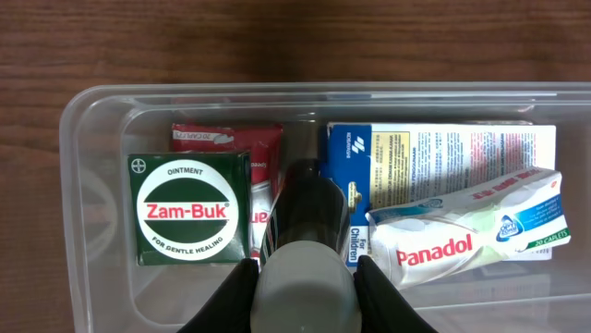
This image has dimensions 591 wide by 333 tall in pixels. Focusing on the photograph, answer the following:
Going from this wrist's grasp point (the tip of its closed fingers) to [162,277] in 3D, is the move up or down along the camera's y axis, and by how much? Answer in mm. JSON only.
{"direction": "down", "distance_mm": 38}

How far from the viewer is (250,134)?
19.0 cm

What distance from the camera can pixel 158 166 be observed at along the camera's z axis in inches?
6.28

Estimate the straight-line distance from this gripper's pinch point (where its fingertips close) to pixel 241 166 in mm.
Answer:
80

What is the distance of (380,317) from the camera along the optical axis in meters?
0.064

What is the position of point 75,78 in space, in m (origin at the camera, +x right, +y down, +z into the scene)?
(-0.160, -0.064, 0.213)

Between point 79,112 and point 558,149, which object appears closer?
point 79,112

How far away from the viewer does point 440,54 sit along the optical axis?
0.778ft

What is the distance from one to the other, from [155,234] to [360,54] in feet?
0.622

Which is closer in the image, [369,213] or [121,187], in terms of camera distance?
[121,187]

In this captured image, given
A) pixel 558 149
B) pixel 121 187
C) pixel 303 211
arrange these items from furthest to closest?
pixel 558 149
pixel 121 187
pixel 303 211

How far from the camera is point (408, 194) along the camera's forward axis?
210 mm

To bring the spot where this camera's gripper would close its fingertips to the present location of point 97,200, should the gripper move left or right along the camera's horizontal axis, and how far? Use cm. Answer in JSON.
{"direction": "left", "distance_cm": 9.1}

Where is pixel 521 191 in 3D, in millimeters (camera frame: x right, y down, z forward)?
(139, 15, 184)

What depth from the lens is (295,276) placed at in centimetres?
7.3

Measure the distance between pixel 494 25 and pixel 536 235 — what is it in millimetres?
166

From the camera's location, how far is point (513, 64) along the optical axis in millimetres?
244

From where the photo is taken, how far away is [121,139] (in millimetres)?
150

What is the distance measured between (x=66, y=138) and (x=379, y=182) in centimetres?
17.6

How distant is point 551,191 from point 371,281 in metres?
0.178

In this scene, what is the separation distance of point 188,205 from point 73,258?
54 mm

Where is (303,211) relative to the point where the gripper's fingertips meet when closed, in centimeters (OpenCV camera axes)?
(0.3, -1.8, 1.3)

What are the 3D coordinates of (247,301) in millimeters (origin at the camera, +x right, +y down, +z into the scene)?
(-13, 35, 79)

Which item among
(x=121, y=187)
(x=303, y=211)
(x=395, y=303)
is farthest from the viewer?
(x=121, y=187)

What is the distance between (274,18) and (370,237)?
172 millimetres

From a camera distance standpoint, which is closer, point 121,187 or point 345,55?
point 121,187

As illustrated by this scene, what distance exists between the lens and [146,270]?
0.178 meters
